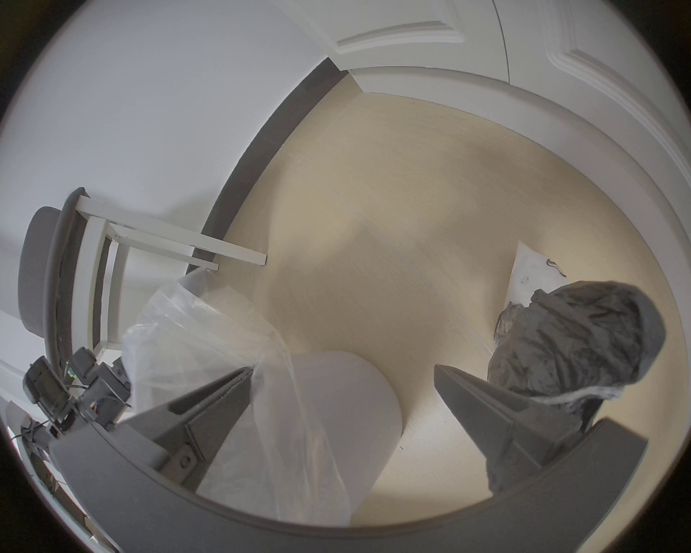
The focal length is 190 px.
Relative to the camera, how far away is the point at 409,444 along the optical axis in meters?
0.18

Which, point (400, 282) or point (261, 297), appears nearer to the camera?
point (400, 282)

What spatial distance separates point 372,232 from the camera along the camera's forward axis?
27.9 cm

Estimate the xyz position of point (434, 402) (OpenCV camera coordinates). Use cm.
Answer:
(10.7, 14.9, 18.4)

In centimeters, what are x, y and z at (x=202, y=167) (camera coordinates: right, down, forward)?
(-46.6, -35.7, 45.7)

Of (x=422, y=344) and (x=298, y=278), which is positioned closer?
(x=422, y=344)

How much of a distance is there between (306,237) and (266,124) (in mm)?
462

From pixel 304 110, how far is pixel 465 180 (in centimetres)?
59.8

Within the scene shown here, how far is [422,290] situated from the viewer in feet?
0.73

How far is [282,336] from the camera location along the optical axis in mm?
354

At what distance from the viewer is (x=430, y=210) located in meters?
0.23

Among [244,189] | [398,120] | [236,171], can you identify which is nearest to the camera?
[398,120]

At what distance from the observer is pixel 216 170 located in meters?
0.49

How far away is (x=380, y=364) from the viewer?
0.766 feet

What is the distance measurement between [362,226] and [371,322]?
0.15 meters

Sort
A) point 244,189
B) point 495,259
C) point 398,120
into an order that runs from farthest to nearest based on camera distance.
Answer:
1. point 244,189
2. point 398,120
3. point 495,259

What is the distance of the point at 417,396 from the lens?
7.78 inches

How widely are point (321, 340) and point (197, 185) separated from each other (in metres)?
0.65

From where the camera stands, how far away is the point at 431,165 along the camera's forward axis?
9.45 inches

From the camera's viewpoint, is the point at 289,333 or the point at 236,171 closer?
the point at 289,333

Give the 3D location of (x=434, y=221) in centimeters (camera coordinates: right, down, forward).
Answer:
(11.7, -7.3, 22.7)

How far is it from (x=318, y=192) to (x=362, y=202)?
0.12 metres

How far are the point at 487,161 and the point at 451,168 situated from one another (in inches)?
2.14
